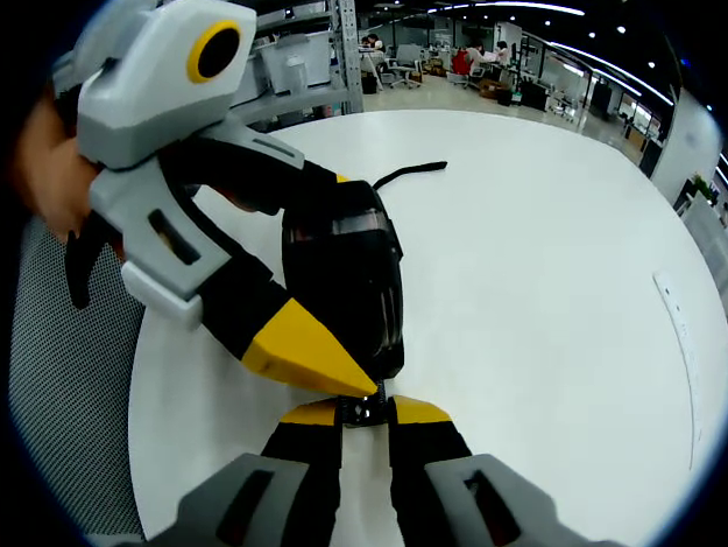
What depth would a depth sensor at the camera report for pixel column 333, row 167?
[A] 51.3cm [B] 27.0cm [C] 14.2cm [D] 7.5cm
[B] 27.0cm
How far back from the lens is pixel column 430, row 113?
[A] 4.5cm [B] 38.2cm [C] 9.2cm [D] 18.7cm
[B] 38.2cm
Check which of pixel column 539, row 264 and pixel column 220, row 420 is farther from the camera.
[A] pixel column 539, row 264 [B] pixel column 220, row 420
[A] pixel column 539, row 264
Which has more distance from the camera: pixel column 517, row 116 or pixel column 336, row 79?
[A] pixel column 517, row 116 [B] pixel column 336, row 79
[A] pixel column 517, row 116
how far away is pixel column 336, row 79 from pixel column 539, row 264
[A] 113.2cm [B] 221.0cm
[A] 113.2cm
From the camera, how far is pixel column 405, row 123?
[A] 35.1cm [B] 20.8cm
[A] 35.1cm
